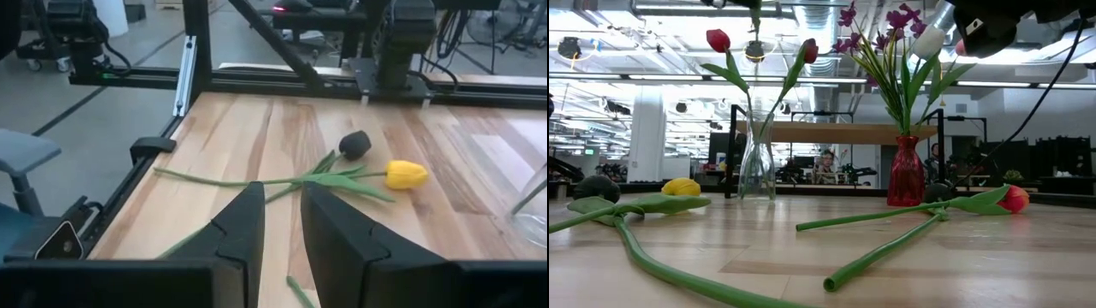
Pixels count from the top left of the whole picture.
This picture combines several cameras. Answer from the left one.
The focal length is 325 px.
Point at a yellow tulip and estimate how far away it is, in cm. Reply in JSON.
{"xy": [406, 173], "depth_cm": 36.7}
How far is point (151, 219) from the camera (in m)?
0.341
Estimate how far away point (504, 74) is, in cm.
309.2
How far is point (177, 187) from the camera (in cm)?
38.7
